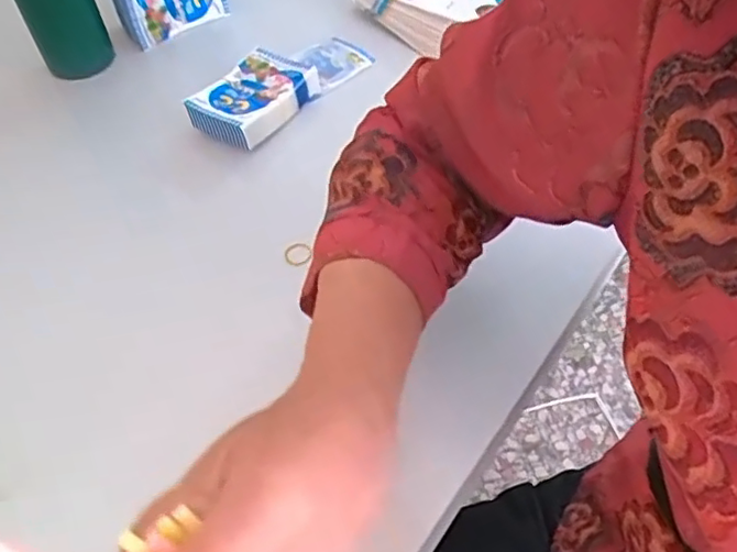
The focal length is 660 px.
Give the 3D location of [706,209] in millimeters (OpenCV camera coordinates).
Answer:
(111, -22, 215)

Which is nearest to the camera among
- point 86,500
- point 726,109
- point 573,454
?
point 726,109

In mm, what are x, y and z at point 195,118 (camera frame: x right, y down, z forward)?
(-158, -144, 600)

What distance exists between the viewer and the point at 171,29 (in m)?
0.74

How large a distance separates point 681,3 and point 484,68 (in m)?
0.11

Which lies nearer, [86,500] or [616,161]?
[616,161]

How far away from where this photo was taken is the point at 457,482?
14.71 inches

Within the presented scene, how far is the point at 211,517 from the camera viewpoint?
169 millimetres

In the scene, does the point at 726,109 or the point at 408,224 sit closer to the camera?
the point at 726,109

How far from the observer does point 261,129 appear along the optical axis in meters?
0.59

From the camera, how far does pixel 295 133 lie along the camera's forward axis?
24.91 inches

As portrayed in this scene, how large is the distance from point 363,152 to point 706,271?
0.605 feet

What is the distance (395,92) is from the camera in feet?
1.24

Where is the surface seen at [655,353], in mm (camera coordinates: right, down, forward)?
(107, 29, 246)

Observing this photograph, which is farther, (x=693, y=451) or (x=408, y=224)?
(x=408, y=224)

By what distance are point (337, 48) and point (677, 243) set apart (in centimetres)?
53.1

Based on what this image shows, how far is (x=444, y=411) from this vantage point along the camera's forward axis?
0.37 meters

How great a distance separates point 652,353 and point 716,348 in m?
0.02

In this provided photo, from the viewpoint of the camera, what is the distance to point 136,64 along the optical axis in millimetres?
723

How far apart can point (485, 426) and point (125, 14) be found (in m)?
0.54

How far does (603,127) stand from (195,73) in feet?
2.12

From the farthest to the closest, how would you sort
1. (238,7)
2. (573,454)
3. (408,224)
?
1. (573,454)
2. (238,7)
3. (408,224)

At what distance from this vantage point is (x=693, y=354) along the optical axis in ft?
0.77
